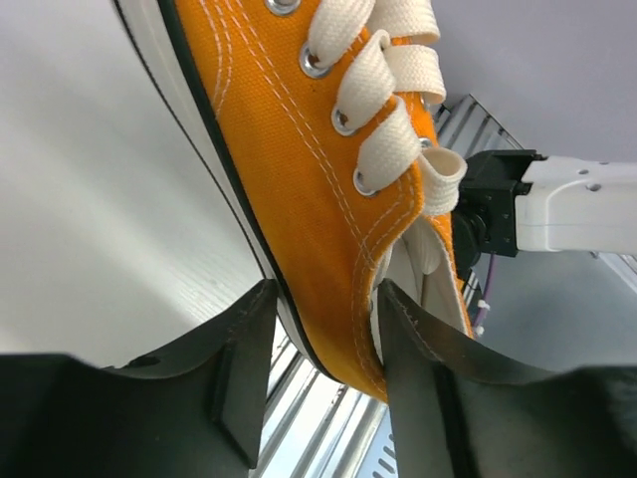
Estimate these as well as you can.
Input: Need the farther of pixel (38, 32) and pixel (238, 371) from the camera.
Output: pixel (38, 32)
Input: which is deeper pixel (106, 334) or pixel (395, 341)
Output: pixel (106, 334)
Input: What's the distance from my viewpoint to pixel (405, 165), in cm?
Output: approximately 9.9cm
